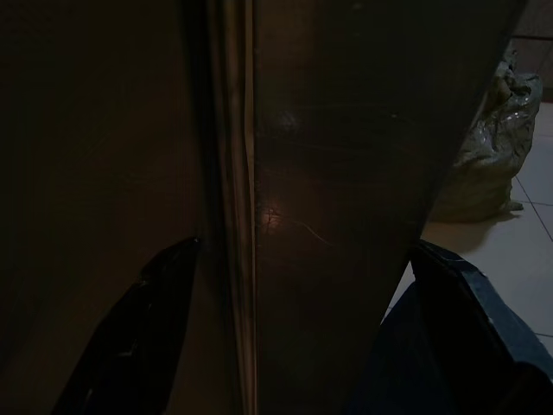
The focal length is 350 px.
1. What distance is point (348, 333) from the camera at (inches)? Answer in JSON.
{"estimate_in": 5.3}
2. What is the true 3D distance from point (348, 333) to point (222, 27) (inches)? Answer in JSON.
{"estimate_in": 4.5}
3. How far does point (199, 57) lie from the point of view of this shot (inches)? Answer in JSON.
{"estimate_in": 3.0}
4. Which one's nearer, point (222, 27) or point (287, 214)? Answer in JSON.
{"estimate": "point (222, 27)"}
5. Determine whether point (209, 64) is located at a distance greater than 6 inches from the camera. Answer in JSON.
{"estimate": false}
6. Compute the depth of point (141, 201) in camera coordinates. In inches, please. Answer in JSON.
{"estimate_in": 4.2}
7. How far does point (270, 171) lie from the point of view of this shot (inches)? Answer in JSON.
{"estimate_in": 3.6}
